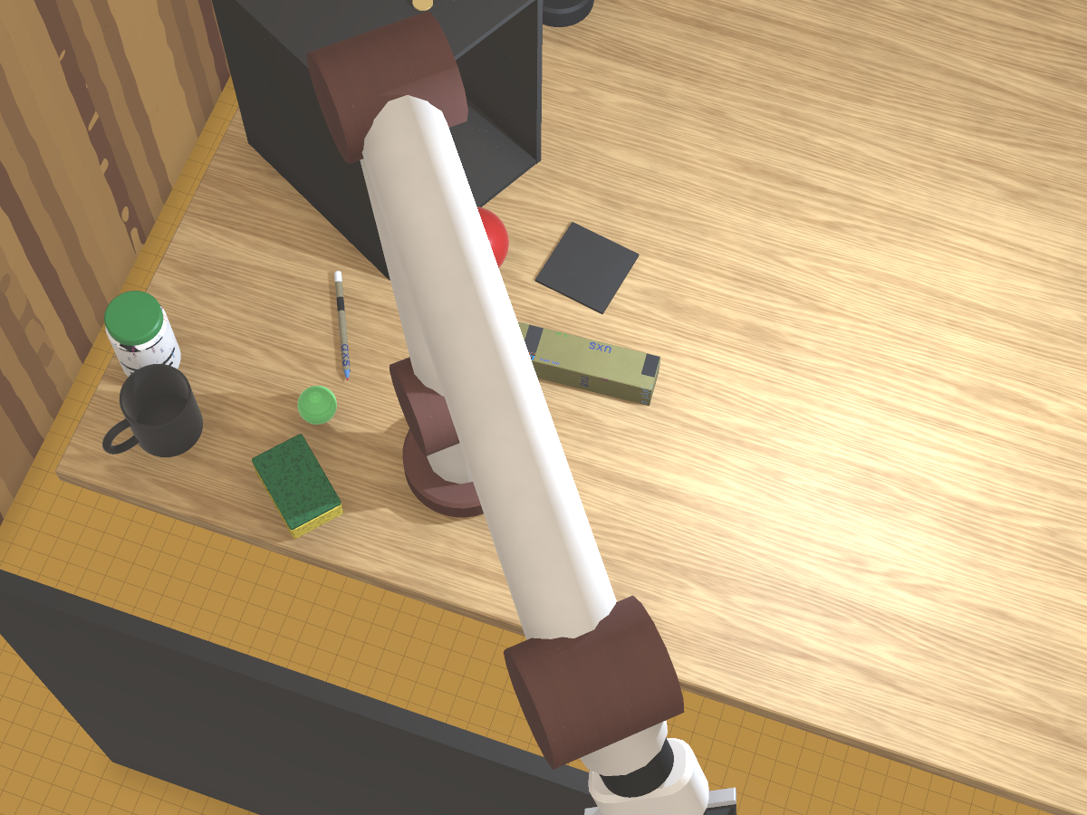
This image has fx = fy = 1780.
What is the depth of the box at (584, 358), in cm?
199.4
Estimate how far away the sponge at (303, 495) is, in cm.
197.8
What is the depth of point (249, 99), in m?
2.03
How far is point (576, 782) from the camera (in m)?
1.71
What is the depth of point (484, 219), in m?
2.02
